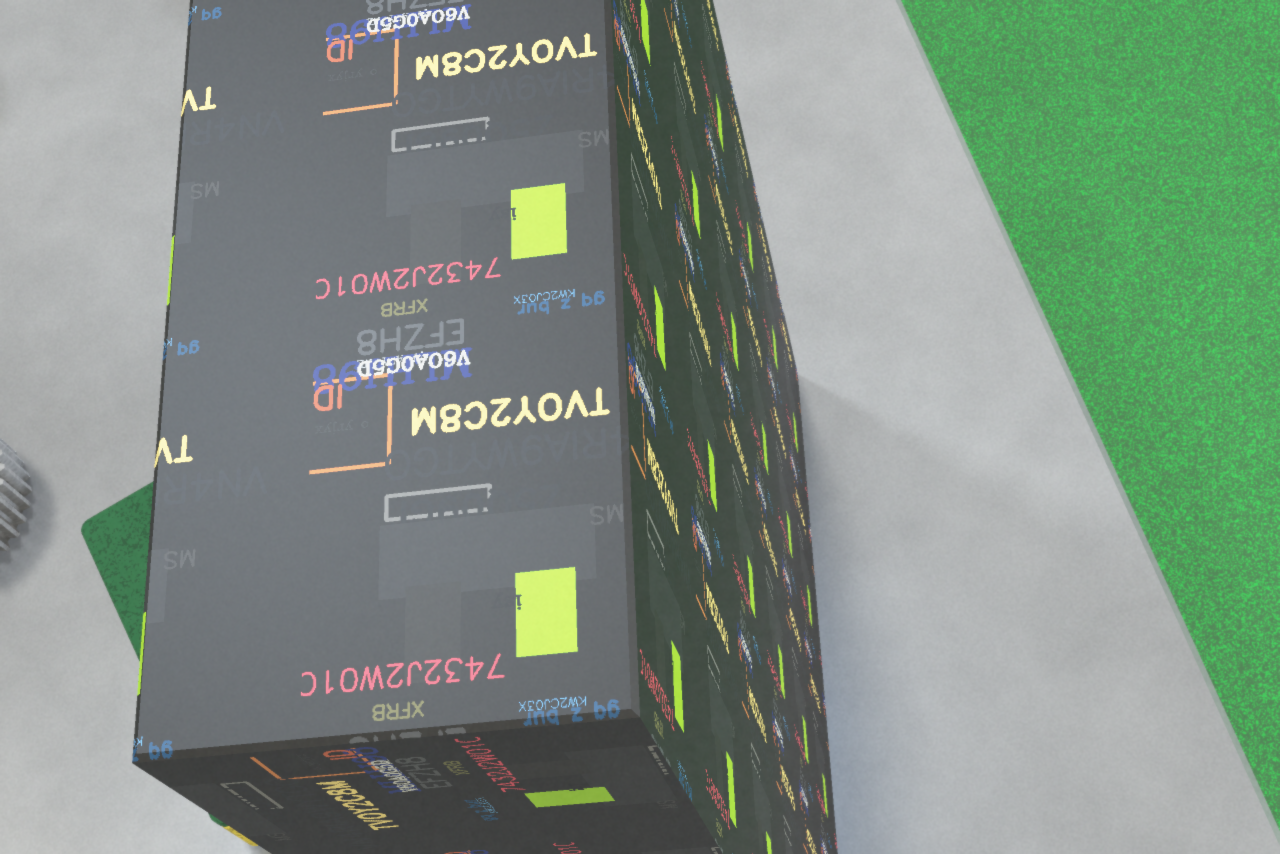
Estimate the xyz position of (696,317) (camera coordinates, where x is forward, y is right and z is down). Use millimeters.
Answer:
(310, 9, -18)

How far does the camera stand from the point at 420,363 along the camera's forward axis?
231 millimetres

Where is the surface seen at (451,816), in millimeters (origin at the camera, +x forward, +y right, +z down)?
(243, -24, 49)

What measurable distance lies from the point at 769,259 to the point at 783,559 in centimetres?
9.9

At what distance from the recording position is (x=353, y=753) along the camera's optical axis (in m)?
0.216

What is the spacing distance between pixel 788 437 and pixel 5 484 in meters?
0.246

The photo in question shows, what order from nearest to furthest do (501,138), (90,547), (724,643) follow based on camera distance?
(501,138) < (724,643) < (90,547)

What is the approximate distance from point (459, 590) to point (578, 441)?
2.2 centimetres

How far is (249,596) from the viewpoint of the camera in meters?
0.221

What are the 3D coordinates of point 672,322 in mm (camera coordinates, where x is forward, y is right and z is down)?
(277, 5, -15)

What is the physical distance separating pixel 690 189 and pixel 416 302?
98 mm

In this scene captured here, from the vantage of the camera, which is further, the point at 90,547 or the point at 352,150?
the point at 90,547

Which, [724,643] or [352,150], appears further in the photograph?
[724,643]

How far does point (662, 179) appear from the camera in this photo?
0.284 metres

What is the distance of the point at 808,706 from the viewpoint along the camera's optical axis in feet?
1.520

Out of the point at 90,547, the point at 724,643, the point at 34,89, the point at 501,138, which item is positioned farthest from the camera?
the point at 34,89

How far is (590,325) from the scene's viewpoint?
22.9cm

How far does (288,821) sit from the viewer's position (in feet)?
0.793

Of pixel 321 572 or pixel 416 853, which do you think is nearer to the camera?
pixel 321 572

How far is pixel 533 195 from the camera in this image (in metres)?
0.238

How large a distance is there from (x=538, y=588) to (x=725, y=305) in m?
0.155

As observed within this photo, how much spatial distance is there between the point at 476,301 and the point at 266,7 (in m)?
0.056

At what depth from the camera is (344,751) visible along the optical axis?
0.215 metres
